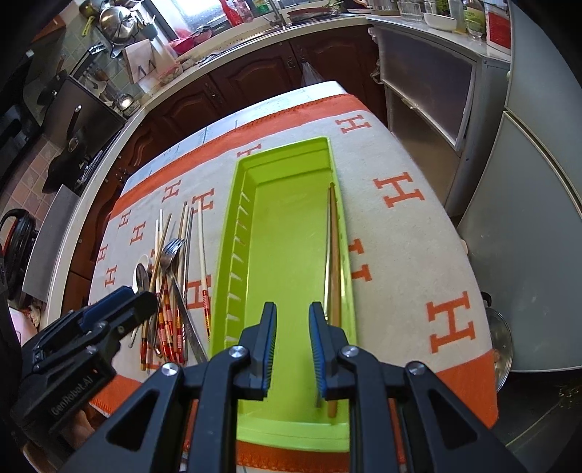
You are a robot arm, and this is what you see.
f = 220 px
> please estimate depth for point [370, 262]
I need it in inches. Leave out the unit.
7.9
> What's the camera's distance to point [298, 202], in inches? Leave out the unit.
10.1
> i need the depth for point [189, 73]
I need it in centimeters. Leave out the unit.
66.8
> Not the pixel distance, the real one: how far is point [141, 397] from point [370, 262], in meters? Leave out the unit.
0.199
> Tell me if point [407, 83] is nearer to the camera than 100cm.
Yes.
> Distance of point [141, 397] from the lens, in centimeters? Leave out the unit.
4.9
